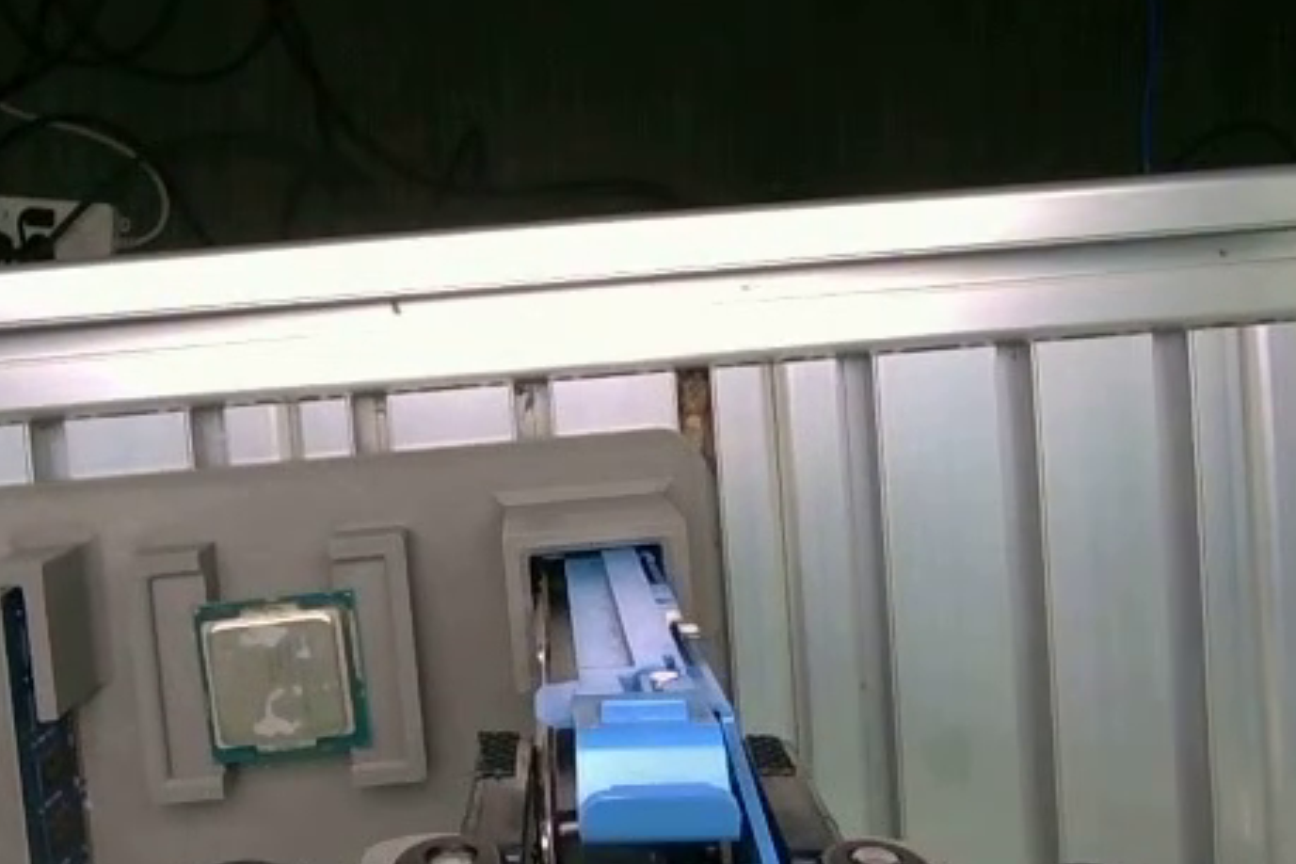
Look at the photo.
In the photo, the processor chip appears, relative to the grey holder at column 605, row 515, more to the left.
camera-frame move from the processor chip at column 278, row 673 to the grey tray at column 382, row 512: 22 mm right, 35 mm up and 11 mm forward
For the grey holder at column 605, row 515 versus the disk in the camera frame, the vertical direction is up.
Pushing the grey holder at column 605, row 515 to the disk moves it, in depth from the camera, closer
